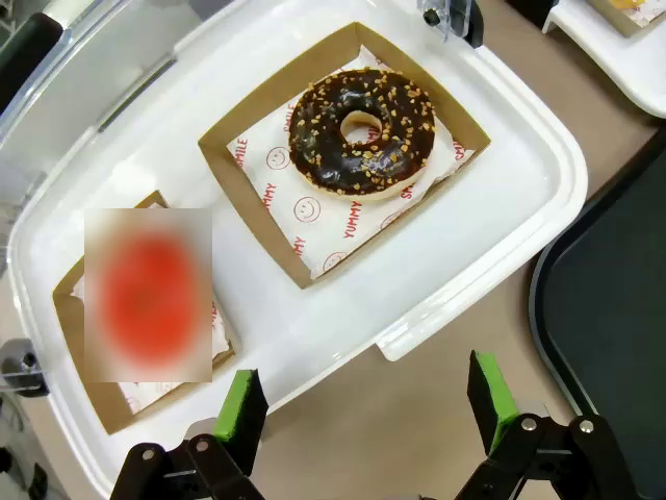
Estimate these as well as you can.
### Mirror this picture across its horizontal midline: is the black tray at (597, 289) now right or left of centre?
right

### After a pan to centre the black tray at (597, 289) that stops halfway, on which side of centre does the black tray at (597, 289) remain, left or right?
right

